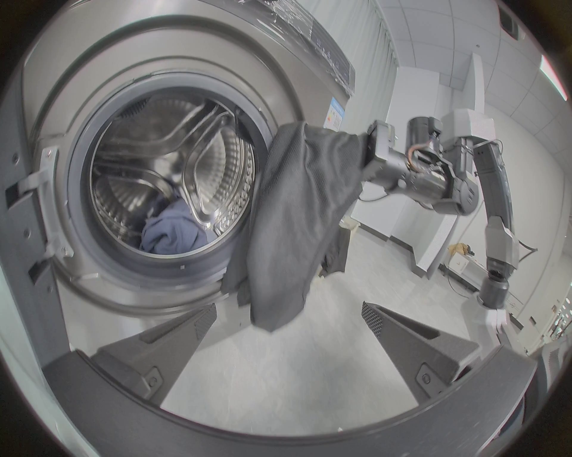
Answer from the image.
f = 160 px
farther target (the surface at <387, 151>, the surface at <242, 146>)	the surface at <242, 146>
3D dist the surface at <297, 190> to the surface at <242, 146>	428mm
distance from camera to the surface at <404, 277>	1211mm
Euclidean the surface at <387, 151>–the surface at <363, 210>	2285mm
